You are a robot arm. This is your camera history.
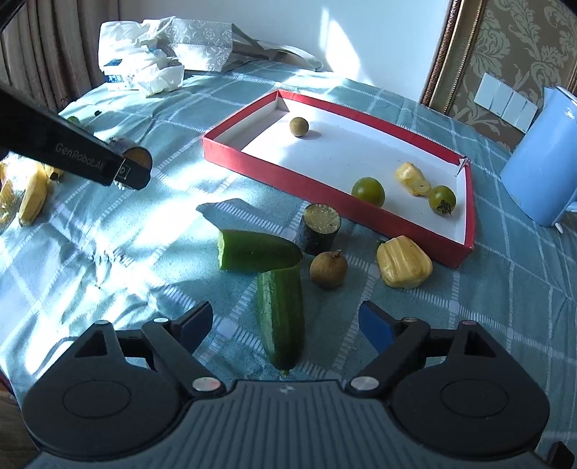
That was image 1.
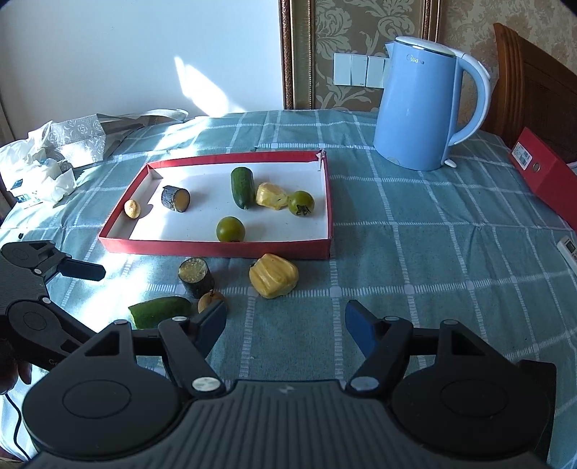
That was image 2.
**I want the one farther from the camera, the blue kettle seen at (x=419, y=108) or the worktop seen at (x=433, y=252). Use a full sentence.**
Comparing the blue kettle seen at (x=419, y=108) with the worktop seen at (x=433, y=252), the object at greater depth is the blue kettle.

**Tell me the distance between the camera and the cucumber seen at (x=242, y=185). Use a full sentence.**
The scene depth at the cucumber seen at (x=242, y=185) is 36.8 centimetres.

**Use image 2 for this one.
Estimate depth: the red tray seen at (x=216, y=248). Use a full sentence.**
In camera coordinates, the red tray seen at (x=216, y=248) has a depth of 30.5 centimetres.

